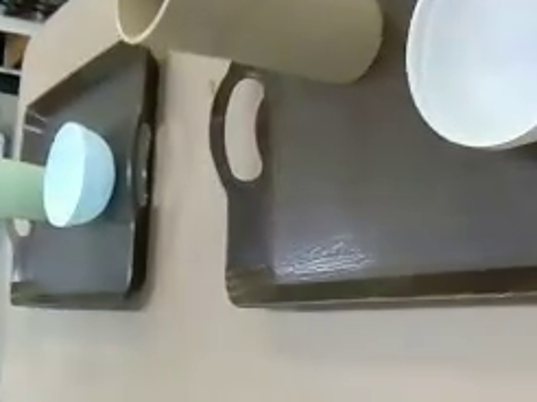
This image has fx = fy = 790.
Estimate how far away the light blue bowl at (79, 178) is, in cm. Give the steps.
Real size ≈ 10.4 cm
Edge pixels: (79, 125), (79, 223)
Size in the image = 223 − 125 = 98 px
Depth = focal length × real size / size in the image = 790 × 10.4 / 98 = 83.8 cm
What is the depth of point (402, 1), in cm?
48.0
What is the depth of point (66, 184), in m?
0.844
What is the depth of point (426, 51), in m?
0.402
